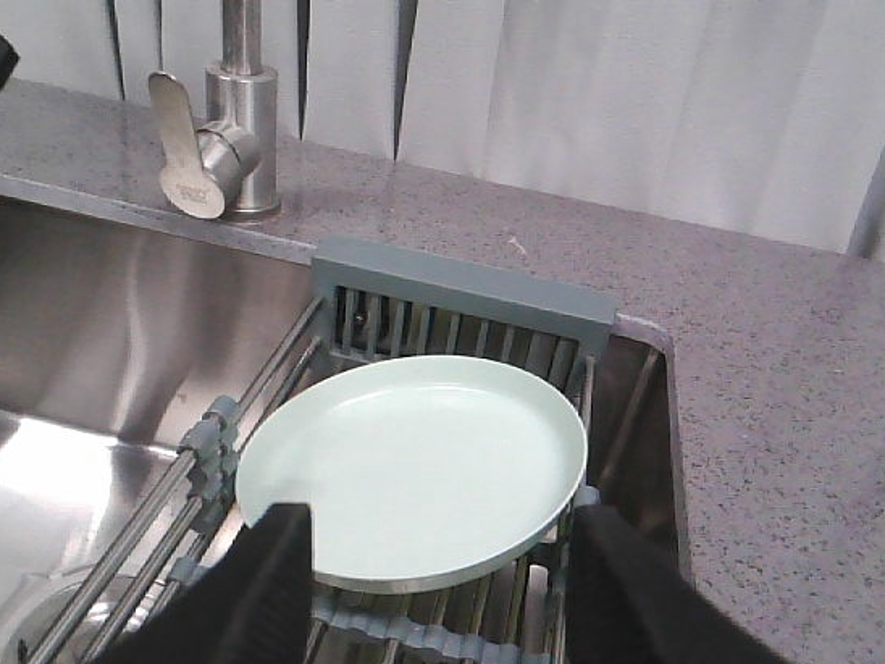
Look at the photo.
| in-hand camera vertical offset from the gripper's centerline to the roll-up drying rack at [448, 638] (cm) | down 18.1 |
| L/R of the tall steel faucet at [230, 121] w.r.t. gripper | left |
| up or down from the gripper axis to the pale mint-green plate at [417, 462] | down |
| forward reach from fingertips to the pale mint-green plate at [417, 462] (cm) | 29.0 |
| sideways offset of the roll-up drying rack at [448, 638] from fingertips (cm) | right 0.3 |
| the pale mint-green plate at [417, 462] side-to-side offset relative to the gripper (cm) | left 1.3 |
